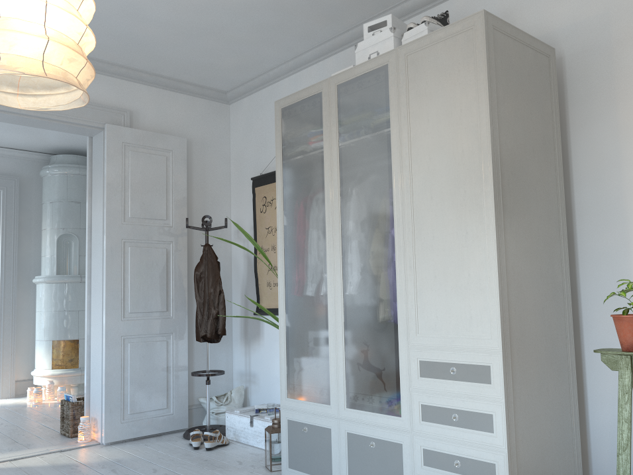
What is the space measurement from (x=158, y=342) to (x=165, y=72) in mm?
2114

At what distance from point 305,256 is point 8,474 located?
10.3 ft

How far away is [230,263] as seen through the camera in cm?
511

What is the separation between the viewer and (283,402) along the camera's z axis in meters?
3.30

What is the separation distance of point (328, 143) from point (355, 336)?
2.48 m

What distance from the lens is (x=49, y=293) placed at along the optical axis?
6.52 meters

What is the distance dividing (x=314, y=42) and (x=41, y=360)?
4664 millimetres

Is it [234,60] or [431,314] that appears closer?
[431,314]

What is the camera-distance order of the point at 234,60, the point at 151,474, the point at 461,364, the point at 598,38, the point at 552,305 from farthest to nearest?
the point at 234,60 → the point at 151,474 → the point at 598,38 → the point at 552,305 → the point at 461,364

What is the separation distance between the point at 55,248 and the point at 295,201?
9.10ft

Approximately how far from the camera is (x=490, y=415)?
232cm

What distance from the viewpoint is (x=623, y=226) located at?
8.79 feet

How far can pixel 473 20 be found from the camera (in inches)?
97.4

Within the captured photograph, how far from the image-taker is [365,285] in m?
5.16

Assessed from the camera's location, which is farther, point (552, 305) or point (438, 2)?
point (438, 2)

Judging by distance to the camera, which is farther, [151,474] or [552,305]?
[151,474]

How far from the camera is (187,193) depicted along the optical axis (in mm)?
4803

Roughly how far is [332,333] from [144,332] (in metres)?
2.00

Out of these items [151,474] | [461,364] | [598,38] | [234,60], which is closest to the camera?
[461,364]

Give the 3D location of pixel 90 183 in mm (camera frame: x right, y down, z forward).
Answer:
(-1778, -421, 4650)

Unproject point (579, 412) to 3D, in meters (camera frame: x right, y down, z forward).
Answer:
(1.26, 0.84, 2.78)

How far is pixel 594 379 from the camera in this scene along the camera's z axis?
2.74m

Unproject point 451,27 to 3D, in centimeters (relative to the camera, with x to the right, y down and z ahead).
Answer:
(59, -91, 255)
